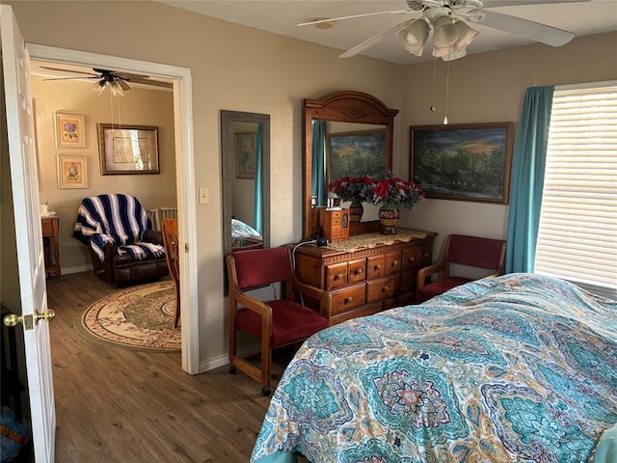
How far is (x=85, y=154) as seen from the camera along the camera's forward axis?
6031 millimetres

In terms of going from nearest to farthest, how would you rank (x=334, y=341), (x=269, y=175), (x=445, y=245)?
(x=334, y=341) < (x=269, y=175) < (x=445, y=245)

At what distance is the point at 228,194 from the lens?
3.30 metres

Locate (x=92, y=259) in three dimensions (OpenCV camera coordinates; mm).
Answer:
(-2831, 372, 5918)

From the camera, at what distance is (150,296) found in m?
5.09

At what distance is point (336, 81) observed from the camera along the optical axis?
13.1 ft

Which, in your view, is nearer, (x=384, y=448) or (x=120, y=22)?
(x=384, y=448)

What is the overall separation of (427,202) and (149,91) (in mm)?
4375

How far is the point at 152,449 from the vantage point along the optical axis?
2.49 m

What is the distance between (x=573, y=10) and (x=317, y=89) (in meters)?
1.88

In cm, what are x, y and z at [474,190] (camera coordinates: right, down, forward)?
(152, -38, 415)

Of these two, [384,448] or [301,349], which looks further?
[301,349]

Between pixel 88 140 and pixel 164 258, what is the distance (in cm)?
197

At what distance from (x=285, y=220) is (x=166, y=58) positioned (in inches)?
59.3

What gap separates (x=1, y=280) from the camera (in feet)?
7.57

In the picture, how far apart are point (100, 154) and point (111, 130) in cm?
37

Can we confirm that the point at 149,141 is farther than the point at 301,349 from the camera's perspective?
Yes

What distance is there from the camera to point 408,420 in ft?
5.60

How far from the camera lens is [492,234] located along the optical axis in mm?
4105

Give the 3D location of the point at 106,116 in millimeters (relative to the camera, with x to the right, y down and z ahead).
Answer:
(-2762, -1575, 6188)

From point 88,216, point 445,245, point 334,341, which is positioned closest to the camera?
point 334,341

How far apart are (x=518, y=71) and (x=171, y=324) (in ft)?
12.5

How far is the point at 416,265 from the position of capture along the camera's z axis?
4.32 meters
